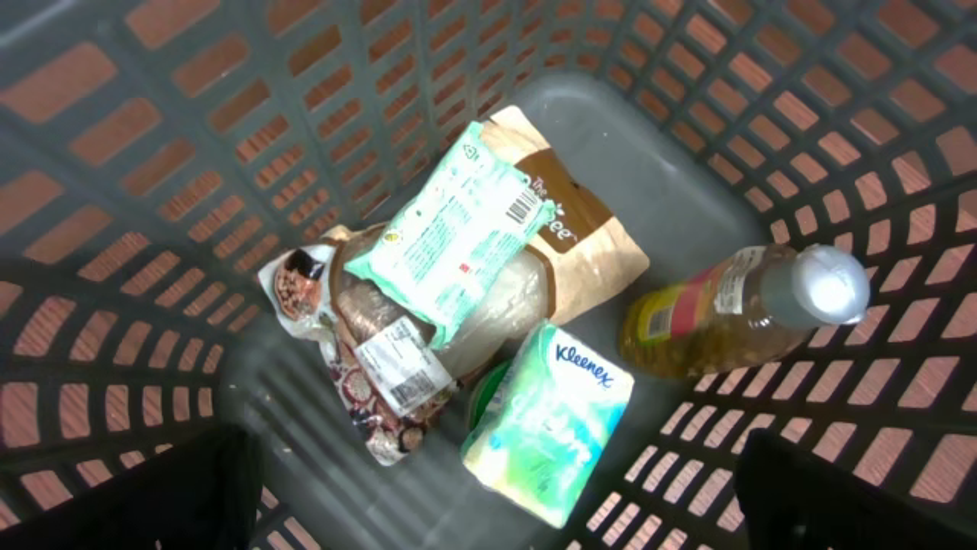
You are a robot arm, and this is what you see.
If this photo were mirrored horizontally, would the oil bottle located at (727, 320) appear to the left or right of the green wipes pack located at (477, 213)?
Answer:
left
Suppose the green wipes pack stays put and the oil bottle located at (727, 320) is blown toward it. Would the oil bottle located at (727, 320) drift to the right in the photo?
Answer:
no
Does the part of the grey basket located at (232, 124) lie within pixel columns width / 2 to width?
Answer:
no
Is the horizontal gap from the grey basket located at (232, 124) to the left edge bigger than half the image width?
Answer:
no
